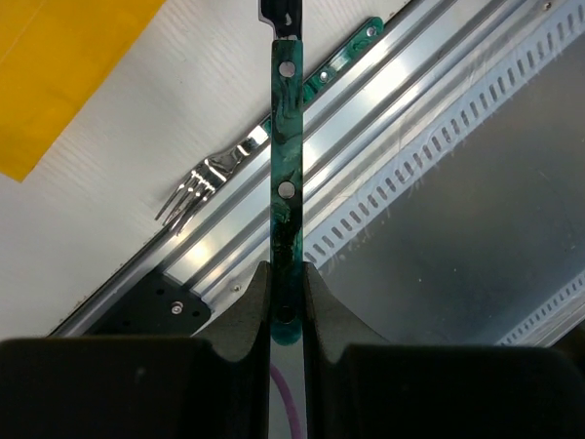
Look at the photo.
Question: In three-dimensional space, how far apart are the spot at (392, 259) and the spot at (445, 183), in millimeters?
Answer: 91 mm

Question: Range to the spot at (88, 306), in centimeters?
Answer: 30.5 cm

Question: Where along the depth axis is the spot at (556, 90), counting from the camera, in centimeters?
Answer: 35.9 cm

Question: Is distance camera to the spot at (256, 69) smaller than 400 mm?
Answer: yes

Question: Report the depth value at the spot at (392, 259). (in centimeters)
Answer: 39.2 cm

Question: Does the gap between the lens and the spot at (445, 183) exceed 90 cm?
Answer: no

